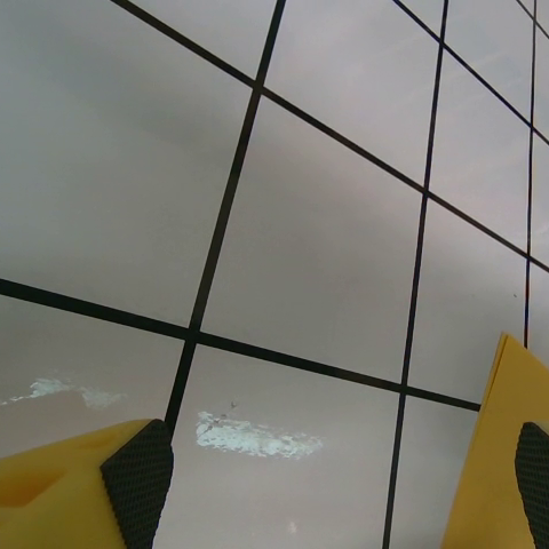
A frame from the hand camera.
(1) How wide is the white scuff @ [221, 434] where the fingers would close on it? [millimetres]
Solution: 10
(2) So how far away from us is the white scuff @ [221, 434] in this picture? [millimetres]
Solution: 148
